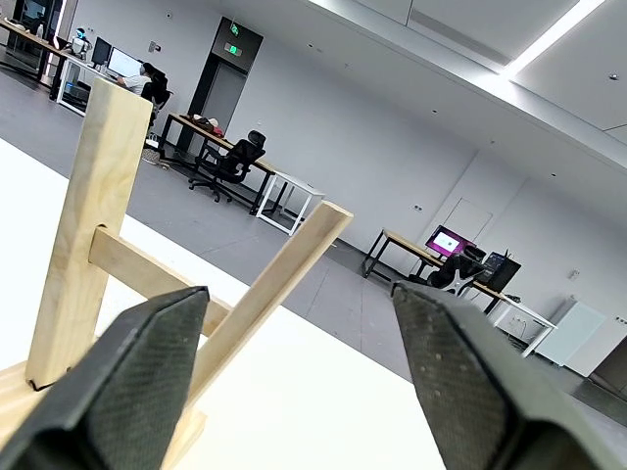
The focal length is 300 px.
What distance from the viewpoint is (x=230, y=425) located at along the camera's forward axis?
0.286 m

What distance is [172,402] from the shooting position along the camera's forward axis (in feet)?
0.260

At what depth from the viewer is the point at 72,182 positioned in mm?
186

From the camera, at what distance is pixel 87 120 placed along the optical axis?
0.585 feet

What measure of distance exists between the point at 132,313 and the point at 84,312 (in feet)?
0.625

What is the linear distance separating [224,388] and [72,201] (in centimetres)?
22.6

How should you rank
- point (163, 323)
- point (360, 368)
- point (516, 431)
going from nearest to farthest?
1. point (516, 431)
2. point (163, 323)
3. point (360, 368)

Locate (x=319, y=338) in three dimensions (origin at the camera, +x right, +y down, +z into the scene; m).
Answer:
(0.019, 0.127, 0.490)

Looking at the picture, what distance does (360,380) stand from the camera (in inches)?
17.42

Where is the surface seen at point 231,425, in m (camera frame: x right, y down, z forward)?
(-0.073, 0.158, 0.287)

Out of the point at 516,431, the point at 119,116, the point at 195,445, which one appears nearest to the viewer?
the point at 516,431

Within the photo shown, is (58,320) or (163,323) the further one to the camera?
(58,320)

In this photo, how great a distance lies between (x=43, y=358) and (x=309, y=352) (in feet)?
1.005

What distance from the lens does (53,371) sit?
217mm

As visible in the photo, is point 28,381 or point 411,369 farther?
point 28,381

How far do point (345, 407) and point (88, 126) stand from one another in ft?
1.244

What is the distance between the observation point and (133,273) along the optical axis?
0.656 ft

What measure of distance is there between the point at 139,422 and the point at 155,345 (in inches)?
0.64

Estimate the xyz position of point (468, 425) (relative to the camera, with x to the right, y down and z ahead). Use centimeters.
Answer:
(3.4, 3.4, 6.2)

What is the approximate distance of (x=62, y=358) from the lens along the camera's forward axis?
0.219 metres

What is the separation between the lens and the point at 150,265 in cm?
19.7

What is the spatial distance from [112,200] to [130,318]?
0.558 ft

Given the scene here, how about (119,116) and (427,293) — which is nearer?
(427,293)
